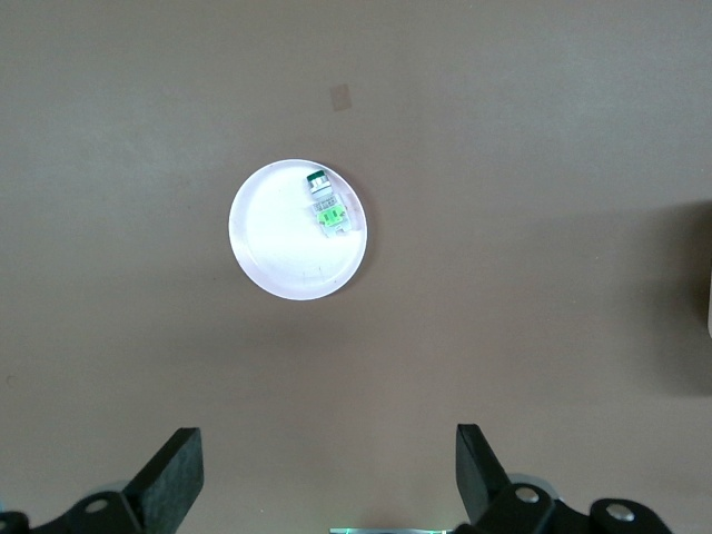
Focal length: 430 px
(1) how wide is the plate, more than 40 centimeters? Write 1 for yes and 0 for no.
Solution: 0
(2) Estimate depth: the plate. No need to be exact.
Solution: It's roughly 59 centimeters from the lens.
